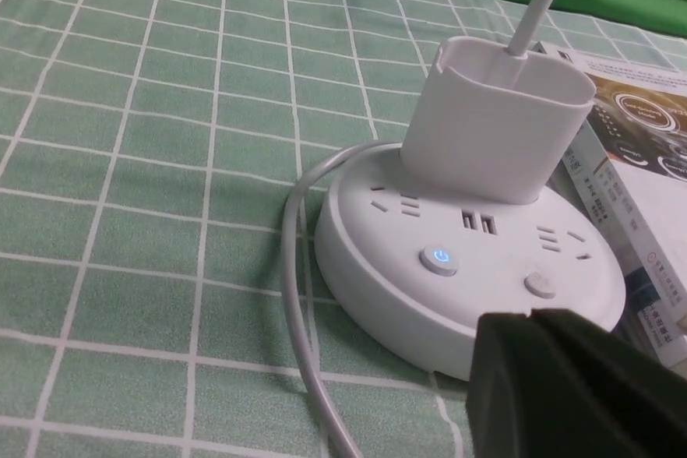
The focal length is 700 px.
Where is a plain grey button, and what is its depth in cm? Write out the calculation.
Location: (438, 260)
Edge pixels: (425, 246), (453, 274)
Span in pixels = √((453 − 425)² + (274 − 246)²) = 40 px
True span ≈ 1.6 cm
Distance = focal length × true span ÷ span in pixels = 700 × 1.6 ÷ 40 = 28.0 cm
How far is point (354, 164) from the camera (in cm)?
34.5
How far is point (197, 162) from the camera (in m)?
0.369
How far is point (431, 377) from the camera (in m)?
0.283
